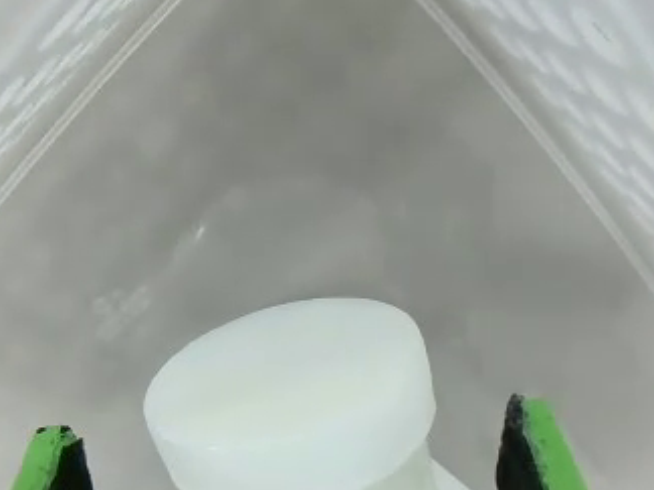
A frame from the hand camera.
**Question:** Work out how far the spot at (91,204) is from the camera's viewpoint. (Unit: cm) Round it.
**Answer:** Its depth is about 14 cm.

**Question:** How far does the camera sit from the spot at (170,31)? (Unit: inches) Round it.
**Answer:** Somewhere near 5 in.

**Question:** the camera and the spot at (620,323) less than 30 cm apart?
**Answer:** yes

